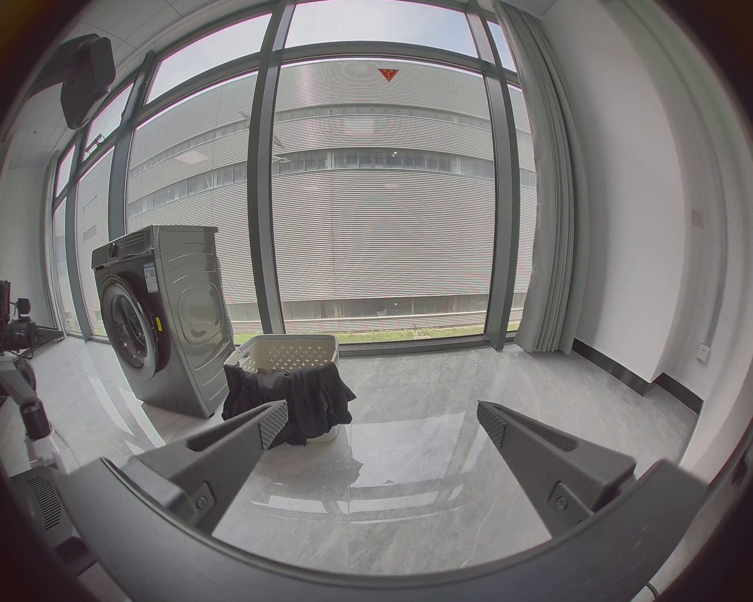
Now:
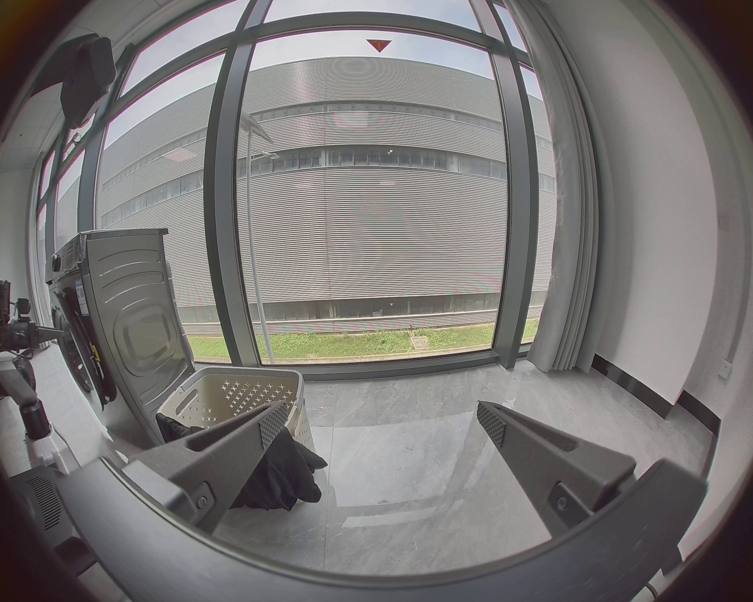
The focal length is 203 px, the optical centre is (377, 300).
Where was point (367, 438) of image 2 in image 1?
[380, 396]
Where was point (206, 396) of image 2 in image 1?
[255, 357]
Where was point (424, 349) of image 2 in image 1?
[425, 332]
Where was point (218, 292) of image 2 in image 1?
[258, 281]
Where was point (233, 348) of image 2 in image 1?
[268, 331]
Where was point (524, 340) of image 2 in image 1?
[509, 329]
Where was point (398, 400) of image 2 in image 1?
[404, 371]
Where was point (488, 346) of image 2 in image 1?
[480, 331]
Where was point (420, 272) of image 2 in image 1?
[421, 268]
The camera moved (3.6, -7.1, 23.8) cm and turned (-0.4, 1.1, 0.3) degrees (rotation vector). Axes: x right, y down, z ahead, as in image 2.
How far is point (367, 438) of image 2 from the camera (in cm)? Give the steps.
Match in image 1: (380, 396)
Lens distortion: too large to triangulate
Estimated depth ≈ 68.3 cm
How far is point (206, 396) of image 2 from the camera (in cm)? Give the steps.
Match in image 1: (255, 357)
Lens distortion: too large to triangulate
Estimated depth ≈ 49.5 cm
